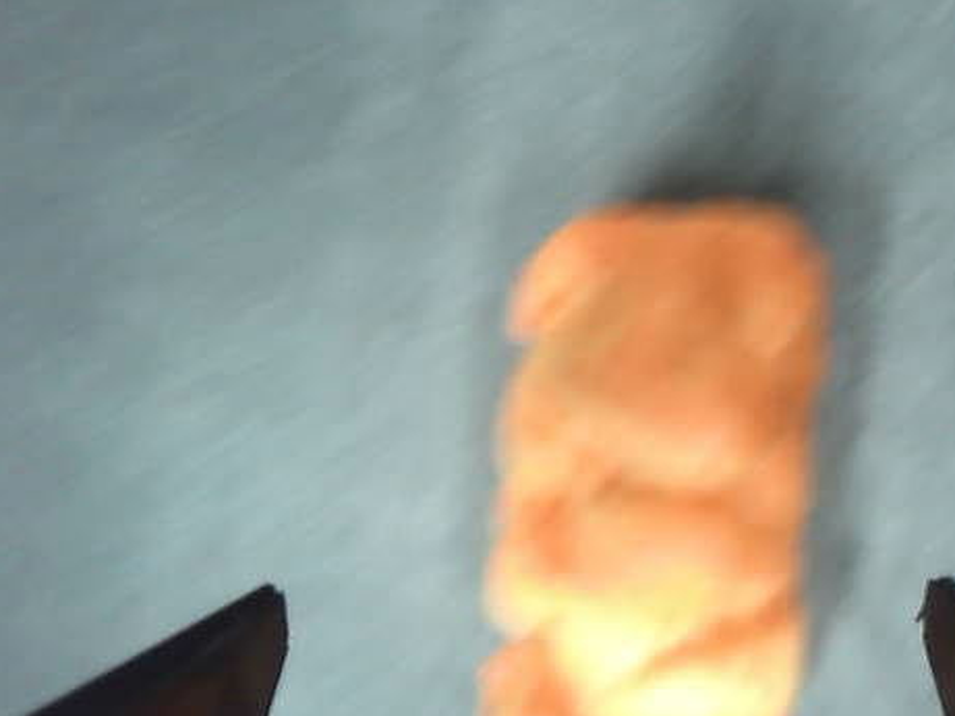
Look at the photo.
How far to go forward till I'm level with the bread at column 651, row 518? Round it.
4cm
